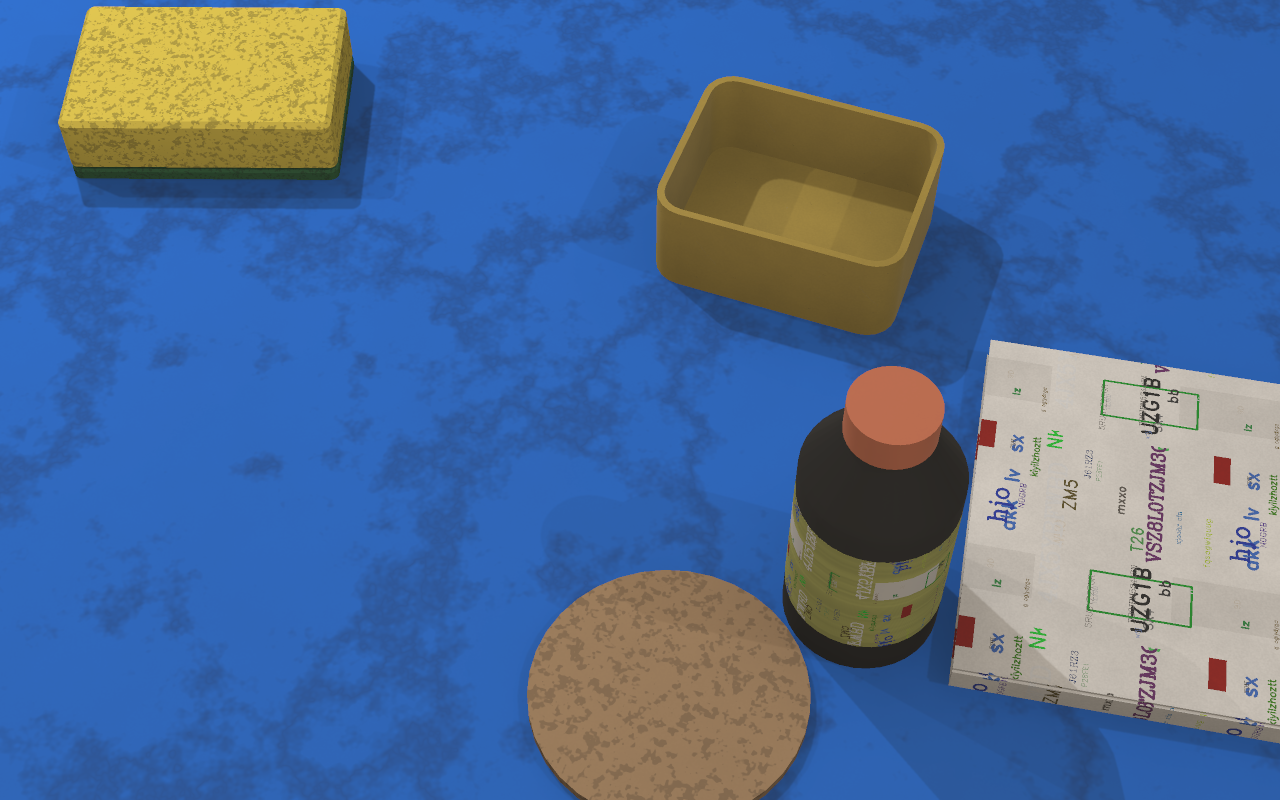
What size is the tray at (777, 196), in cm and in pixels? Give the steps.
Physical size ≈ 10.3 cm
Opposite edges: (667, 166), (924, 238)
Size in the image = √((924 − 667)² + (238 − 166)²) = 267 px
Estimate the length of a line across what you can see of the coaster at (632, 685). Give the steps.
Physical size ≈ 9.5 cm
Opposite edges: (528, 685), (809, 685)
Size in the image = 809 − 528 = 281 px
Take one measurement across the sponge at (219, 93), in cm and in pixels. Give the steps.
Physical size ≈ 11.4 cm
Opposite edges: (66, 92), (349, 94)
Size in the image = √((349 − 66)² + (94 − 92)²) = 283 px
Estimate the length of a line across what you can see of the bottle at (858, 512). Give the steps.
Physical size ≈ 5.3 cm
Opposite edges: (793, 498), (956, 535)
Size in the image = √((956 − 793)² + (535 − 498)²) = 167 px
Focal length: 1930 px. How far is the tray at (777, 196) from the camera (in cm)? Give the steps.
Distance from the camera = focal length × physical size ÷ size in the image = 1930 × 10.3 ÷ 267 = 74.5 cm
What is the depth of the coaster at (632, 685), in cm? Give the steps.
Distance from the camera = focal length × physical size ÷ size in the image = 1930 × 9.5 ÷ 281 = 65.2 cm
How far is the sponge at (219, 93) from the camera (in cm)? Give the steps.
Distance from the camera = focal length × physical size ÷ size in the image = 1930 × 11.4 ÷ 283 = 77.7 cm
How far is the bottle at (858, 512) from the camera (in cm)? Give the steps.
Distance from the camera = focal length × physical size ÷ size in the image = 1930 × 5.3 ÷ 167 = 61.3 cm
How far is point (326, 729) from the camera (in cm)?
64.8
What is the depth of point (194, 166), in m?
0.79
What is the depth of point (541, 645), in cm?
66.3
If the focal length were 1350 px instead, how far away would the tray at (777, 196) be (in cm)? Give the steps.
Distance from the camera = focal length × physical size ÷ size in the image = 1350 × 10.3 ÷ 267 = 52.1 cm
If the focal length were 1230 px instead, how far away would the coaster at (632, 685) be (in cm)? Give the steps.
Distance from the camera = focal length × physical size ÷ size in the image = 1230 × 9.5 ÷ 281 = 41.6 cm
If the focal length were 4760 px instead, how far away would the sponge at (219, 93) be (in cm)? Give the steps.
Distance from the camera = focal length × physical size ÷ size in the image = 4760 × 11.4 ÷ 283 = 191.7 cm
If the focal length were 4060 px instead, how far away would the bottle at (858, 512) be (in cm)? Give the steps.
Distance from the camera = focal length × physical size ÷ size in the image = 4060 × 5.3 ÷ 167 = 128.9 cm
